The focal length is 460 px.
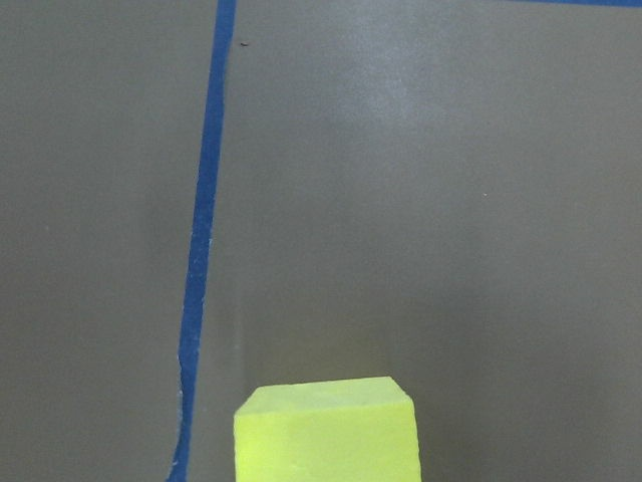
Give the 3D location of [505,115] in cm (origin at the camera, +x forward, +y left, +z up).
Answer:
(23.7, -9.4, 6.3)

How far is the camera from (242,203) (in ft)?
0.757

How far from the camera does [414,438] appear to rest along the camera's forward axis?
0.153 m

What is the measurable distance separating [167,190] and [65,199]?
0.167 feet

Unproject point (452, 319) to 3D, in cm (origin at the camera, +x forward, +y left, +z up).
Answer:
(22.1, -6.3, -3.8)

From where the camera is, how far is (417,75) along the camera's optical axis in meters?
0.241

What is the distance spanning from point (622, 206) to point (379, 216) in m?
0.121

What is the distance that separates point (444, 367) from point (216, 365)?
0.108 meters

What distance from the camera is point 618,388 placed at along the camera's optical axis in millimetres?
216

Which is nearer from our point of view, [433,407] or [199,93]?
[433,407]

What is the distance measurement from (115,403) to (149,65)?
17.0cm

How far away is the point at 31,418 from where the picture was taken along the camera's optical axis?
21.5 centimetres

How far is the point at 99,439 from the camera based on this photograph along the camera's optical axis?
214 mm

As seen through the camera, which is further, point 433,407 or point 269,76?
point 269,76

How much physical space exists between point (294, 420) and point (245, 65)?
0.178 m

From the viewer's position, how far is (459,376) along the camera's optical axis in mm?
217

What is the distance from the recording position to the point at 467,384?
217 mm

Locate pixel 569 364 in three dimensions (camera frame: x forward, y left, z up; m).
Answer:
(0.218, -0.117, -0.059)

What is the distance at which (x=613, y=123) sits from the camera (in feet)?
0.774

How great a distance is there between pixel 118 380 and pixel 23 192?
10.6 cm
